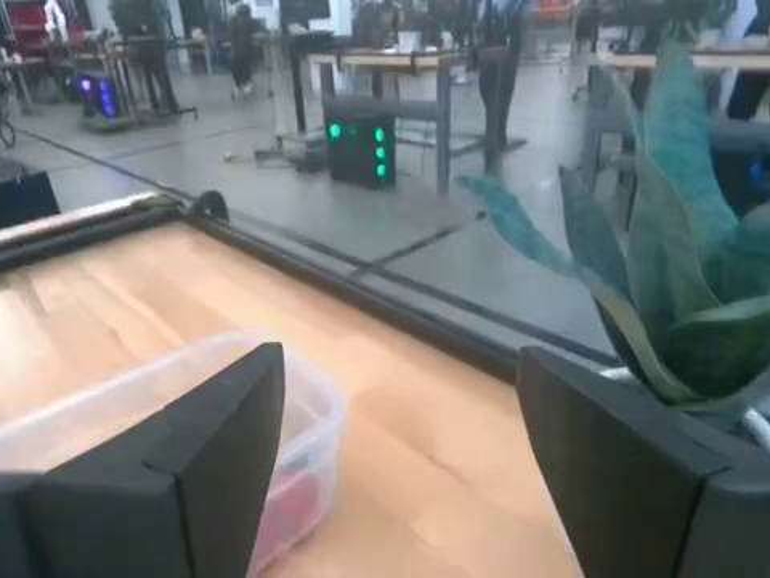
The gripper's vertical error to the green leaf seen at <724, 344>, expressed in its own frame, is 3.5 centimeters down.
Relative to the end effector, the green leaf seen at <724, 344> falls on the right.
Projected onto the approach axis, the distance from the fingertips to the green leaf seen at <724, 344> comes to 8.4 centimeters.
